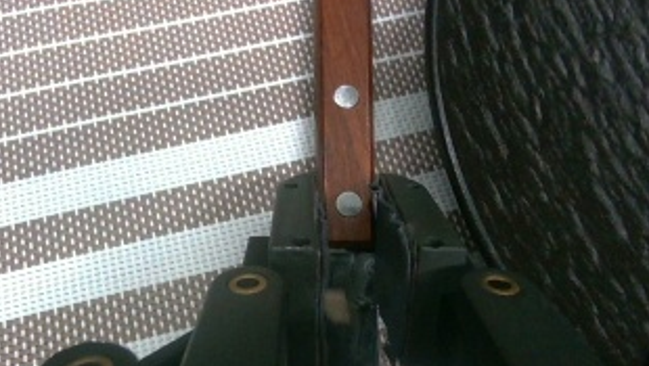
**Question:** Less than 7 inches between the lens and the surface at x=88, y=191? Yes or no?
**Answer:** Yes

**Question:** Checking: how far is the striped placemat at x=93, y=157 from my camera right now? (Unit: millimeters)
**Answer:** 114 millimeters

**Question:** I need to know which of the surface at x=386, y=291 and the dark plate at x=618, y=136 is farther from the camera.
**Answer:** The dark plate at x=618, y=136

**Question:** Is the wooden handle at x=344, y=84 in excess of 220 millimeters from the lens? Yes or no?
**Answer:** No

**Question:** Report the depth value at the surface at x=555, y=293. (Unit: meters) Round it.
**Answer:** 0.09 meters

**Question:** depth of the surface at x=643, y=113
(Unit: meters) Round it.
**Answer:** 0.12 meters

